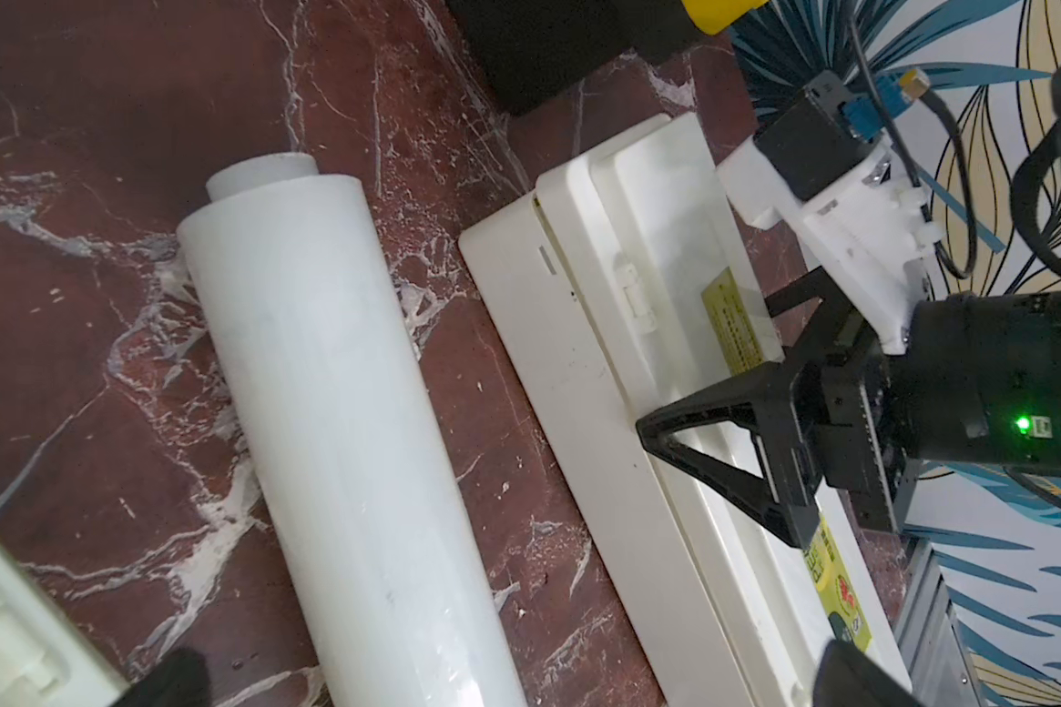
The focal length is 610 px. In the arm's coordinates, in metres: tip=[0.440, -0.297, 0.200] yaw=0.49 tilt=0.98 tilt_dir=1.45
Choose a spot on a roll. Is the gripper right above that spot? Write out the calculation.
Roll: at (284, 253)
Where the gripper would land: (196, 578)
Error right in the image ≈ -0.002 m
Error up in the image ≈ 0.100 m
Image right, in the arm's axes = (cos(yaw), sin(yaw)) = (cos(0.49), sin(0.49)) = (0.882, 0.471)
Image up, in the arm's axes = (-sin(yaw), cos(yaw)) = (-0.471, 0.882)
Move = error right * image right + error up * image up = -0.002 * (0.882, 0.471) + 0.100 * (-0.471, 0.882) = (-0.049, 0.087) m
Goal = tip + move = (0.440, -0.297) + (-0.049, 0.087) = (0.391, -0.210) m
Length of the move = sqrt((-0.049)^2 + 0.087^2) = 0.100 m
Lined up (within 0.02 m)? 0.100 >= 0.02, so no
